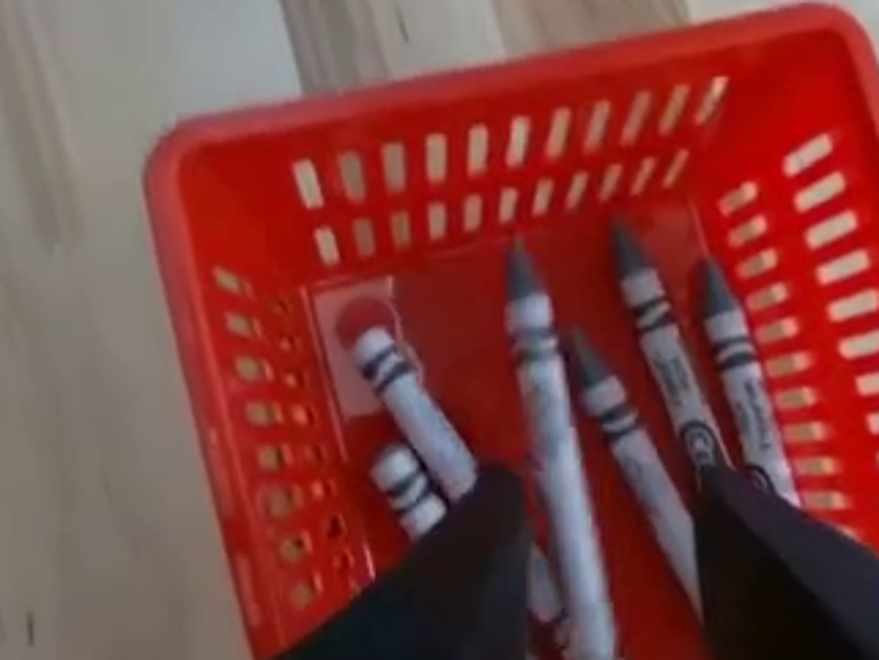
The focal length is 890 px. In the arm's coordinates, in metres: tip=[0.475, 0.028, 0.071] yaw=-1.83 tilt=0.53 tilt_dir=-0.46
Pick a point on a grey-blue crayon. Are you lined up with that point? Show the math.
Grey-blue crayon: at (724, 319)
Going straight down, the gripper lands at: (559, 502)
Gap right in the image ≈ 0.033 m
Gap up in the image ≈ 0.038 m
Image right, in the arm's axes = (cos(yaw), sin(yaw)) = (cos(-1.83), sin(-1.83)) = (-0.256, -0.967)
Image up, in the arm's axes = (-sin(yaw), cos(yaw)) = (0.967, -0.256)
Move = gap right × image right + gap up × image up = 0.033 × (-0.256, -0.967) + 0.038 × (0.967, -0.256) = (0.028, -0.042) m
Target = tip + move = (0.475, 0.028) + (0.028, -0.042) = (0.503, -0.014) m
Distance to move = √(0.028² + (-0.042)²) = 0.050 m
Lined up (within 0.02 m)? 0.050 ≥ 0.02, so no
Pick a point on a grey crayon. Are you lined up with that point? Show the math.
Grey crayon: at (609, 406)
Going straight down, the gripper lands at: (559, 502)
Gap right in the image ≈ 0.009 m
Gap up in the image ≈ 0.019 m
Image right, in the arm's axes = (cos(yaw), sin(yaw)) = (cos(-1.83), sin(-1.83)) = (-0.256, -0.967)
Image up, in the arm's axes = (-sin(yaw), cos(yaw)) = (0.967, -0.256)
Move = gap right × image right + gap up × image up = 0.009 × (-0.256, -0.967) + 0.019 × (0.967, -0.256) = (0.016, -0.014) m
Target = tip + move = (0.475, 0.028) + (0.016, -0.014) = (0.491, 0.014) m
Distance to move = √(0.016² + (-0.014)²) = 0.021 m
Lined up (within 0.02 m)? 0.021 ≥ 0.02, so no
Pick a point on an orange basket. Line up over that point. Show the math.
Orange basket: at (705, 132)
Going straight down, the gripper lands at: (559, 502)
Gap right in the image ≈ 0.024 m
Gap up in the image ≈ 0.069 m
Image right, in the arm's axes = (cos(yaw), sin(yaw)) = (cos(-1.83), sin(-1.83)) = (-0.256, -0.967)
Image up, in the arm's axes = (-sin(yaw), cos(yaw)) = (0.967, -0.256)
Move = gap right × image right + gap up × image up = 0.024 × (-0.256, -0.967) + 0.069 × (0.967, -0.256) = (0.061, -0.041) m
Target = tip + move = (0.475, 0.028) + (0.061, -0.041) = (0.536, -0.013) m
Distance to move = √(0.061² + (-0.041)²) = 0.073 m
Lined up before the move (within 0.02 m)? 0.073 ≥ 0.02, so no
